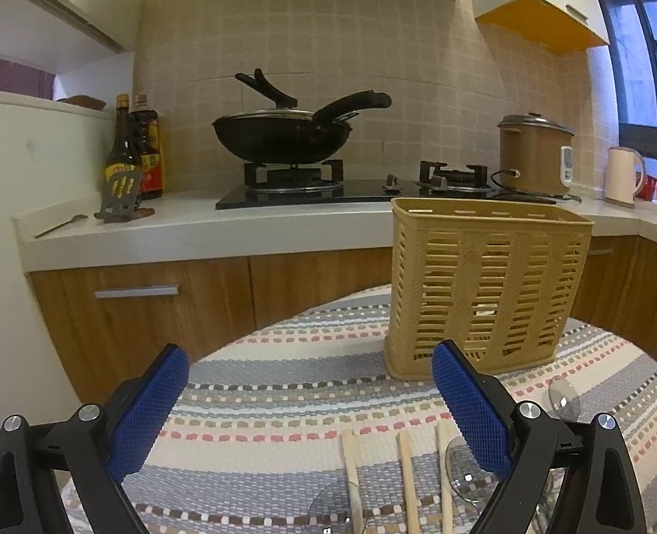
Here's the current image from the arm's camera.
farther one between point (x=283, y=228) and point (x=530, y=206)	point (x=283, y=228)
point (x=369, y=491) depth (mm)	161
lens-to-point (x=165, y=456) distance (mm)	175
